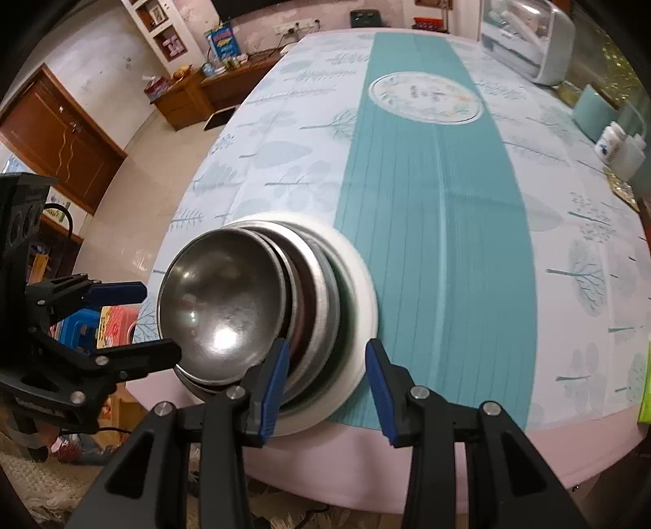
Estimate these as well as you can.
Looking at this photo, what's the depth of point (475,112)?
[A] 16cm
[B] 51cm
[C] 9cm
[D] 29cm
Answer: [D]
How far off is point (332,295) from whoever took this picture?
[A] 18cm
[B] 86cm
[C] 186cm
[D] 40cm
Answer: [A]
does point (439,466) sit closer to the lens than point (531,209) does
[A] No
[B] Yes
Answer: [B]
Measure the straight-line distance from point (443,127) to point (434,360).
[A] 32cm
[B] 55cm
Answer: [A]
